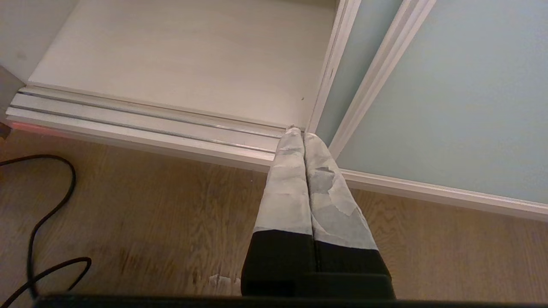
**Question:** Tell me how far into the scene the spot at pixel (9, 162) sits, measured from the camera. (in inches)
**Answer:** around 28.0 in

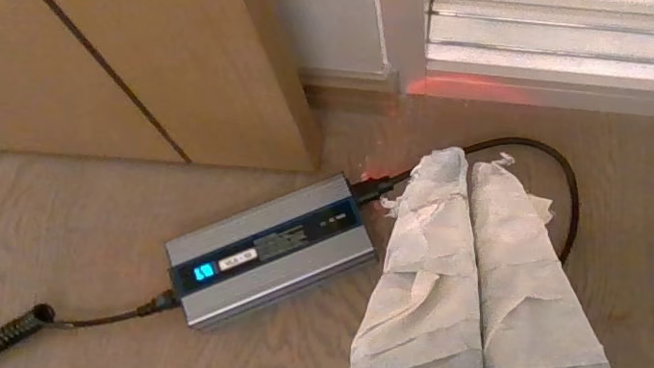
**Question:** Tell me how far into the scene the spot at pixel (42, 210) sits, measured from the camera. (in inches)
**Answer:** around 33.0 in

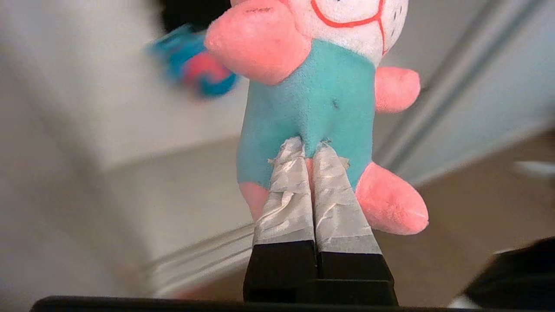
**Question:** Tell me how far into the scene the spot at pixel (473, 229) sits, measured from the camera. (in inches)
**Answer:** around 41.1 in

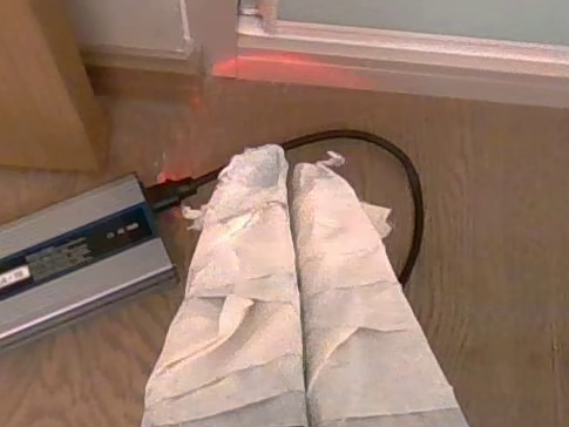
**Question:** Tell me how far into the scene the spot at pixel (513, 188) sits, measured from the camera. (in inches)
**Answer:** around 31.6 in

